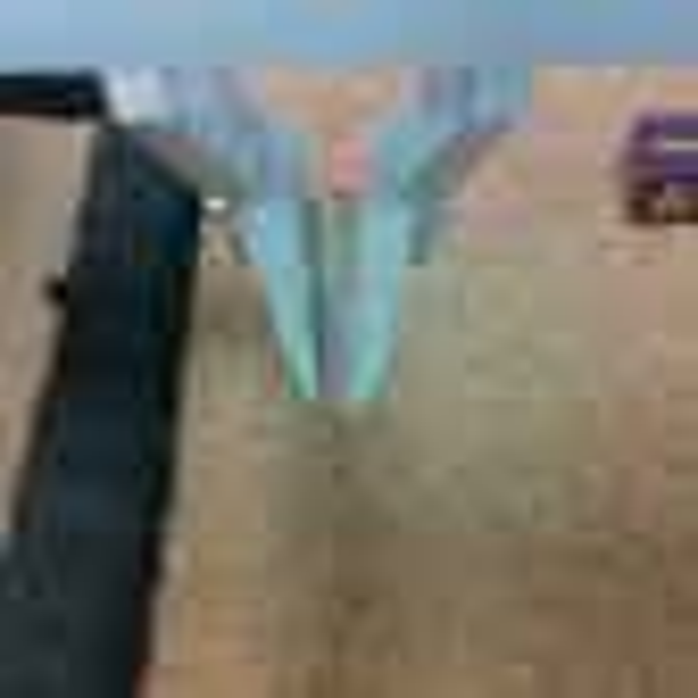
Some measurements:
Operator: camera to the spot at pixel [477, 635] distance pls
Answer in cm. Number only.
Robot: 33.3
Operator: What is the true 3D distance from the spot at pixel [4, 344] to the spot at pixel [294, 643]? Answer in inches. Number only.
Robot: 6.8
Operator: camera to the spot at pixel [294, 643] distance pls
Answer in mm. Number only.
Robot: 332
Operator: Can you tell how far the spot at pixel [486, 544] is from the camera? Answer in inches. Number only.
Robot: 13.7
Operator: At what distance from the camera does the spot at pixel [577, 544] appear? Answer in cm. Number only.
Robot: 34.9
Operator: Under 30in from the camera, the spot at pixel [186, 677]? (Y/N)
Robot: Y.
